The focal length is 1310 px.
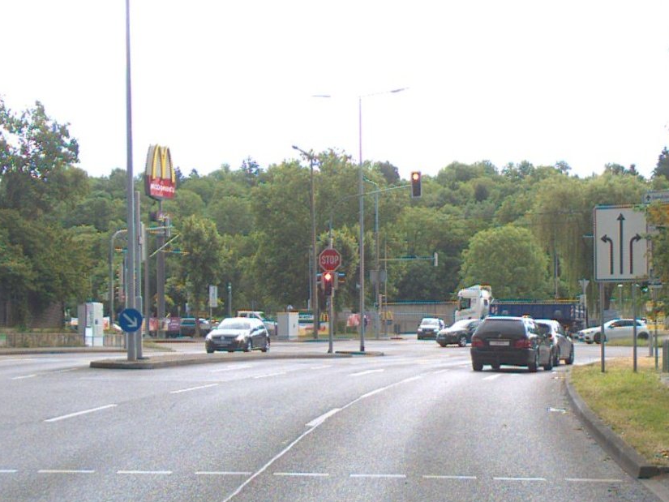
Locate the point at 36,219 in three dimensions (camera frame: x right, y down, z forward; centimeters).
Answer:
(-1301, -131, 5824)

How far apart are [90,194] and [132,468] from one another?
161 feet

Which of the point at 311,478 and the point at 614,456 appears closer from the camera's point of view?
the point at 311,478

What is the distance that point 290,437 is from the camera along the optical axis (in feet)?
48.7

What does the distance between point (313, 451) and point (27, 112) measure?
4839 centimetres

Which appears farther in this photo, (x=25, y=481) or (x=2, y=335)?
(x=2, y=335)

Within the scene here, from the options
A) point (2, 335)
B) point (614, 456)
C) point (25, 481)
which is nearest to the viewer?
point (25, 481)

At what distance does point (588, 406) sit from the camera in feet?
60.4

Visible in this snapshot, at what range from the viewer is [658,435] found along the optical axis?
14.3 m

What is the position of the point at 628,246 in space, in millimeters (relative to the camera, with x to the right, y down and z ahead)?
(6503, -98, 28767)

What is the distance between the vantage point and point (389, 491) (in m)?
10.7

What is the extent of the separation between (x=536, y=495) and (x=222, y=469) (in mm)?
3025

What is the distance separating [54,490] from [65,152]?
1948 inches

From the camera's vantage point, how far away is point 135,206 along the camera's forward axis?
3269 centimetres

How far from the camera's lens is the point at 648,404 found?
1858cm

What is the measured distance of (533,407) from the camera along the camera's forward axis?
20514mm

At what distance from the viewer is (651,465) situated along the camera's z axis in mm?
11636

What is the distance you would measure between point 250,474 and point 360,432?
397cm

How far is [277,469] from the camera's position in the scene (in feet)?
39.8

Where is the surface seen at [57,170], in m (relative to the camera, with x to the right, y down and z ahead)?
(-12.55, -3.46, 60.30)

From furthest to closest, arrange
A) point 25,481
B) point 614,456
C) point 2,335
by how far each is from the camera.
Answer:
point 2,335, point 614,456, point 25,481

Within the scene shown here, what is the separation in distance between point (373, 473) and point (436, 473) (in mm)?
592
